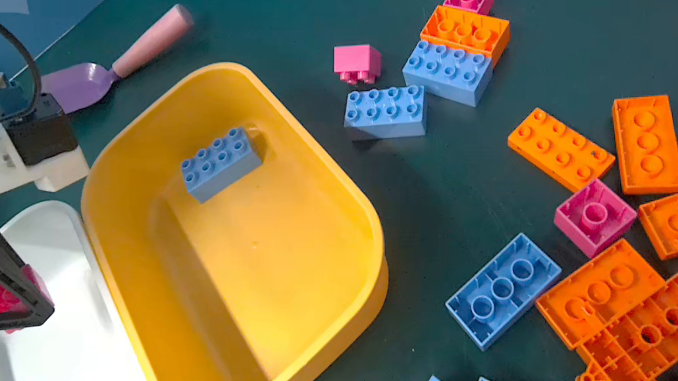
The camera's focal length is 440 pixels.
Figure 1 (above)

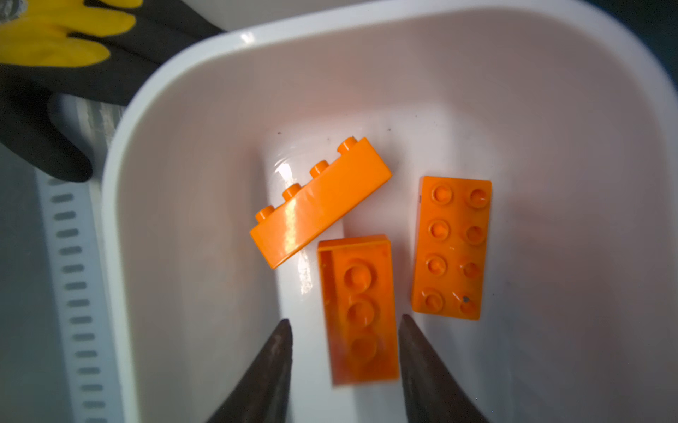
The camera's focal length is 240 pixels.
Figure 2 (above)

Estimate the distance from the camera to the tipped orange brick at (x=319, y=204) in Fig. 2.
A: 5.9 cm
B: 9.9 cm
B

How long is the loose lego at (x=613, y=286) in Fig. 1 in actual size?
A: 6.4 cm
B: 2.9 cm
A

